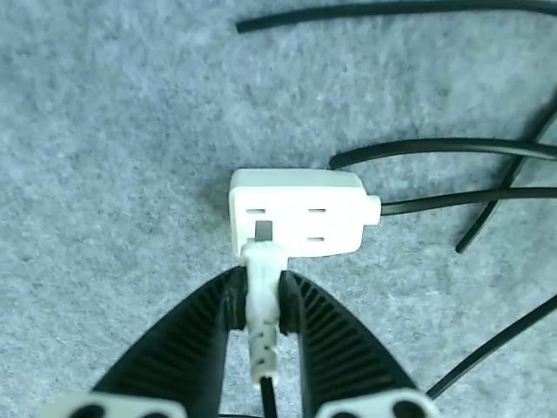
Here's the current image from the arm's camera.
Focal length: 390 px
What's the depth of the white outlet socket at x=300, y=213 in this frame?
approx. 0.141 m

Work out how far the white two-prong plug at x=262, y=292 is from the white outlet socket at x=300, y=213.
approx. 0.032 m

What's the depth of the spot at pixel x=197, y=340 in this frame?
approx. 0.095 m

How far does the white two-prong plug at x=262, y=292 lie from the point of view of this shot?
approx. 0.123 m

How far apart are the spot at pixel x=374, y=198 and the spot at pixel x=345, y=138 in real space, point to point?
approx. 0.025 m

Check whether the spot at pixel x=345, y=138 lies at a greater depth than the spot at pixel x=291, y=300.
yes

